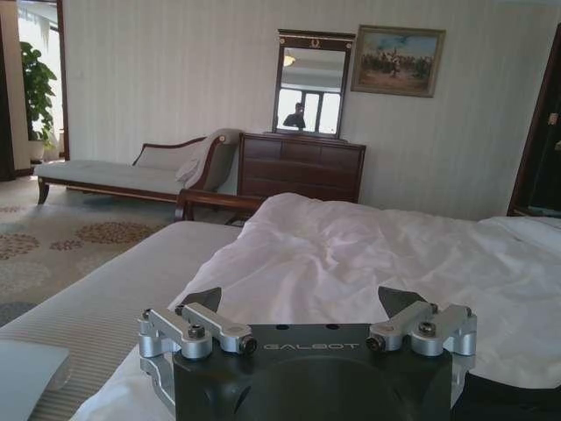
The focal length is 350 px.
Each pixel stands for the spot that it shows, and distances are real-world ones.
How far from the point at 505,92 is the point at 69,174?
416.3 cm

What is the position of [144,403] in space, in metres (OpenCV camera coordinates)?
(-0.153, 0.210, 0.380)

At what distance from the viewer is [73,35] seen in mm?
3624

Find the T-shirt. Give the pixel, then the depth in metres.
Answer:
(508, 399), 0.481 metres

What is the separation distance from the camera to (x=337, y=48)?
3288 mm

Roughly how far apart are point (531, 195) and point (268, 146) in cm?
253.3

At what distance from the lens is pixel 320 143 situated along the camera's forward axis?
3101 mm

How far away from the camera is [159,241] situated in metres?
1.44

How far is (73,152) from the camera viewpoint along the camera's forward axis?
154.14 inches

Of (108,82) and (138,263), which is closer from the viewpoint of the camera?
(138,263)

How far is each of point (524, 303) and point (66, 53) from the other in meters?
4.51

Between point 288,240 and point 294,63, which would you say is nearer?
point 288,240

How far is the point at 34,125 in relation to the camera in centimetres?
481.5

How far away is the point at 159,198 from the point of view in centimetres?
311.4

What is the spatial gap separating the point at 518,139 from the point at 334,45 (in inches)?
78.50

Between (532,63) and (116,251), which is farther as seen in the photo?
(532,63)

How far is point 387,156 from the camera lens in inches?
138.38

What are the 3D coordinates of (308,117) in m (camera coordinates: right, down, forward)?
(0.264, -0.988, 3.490)
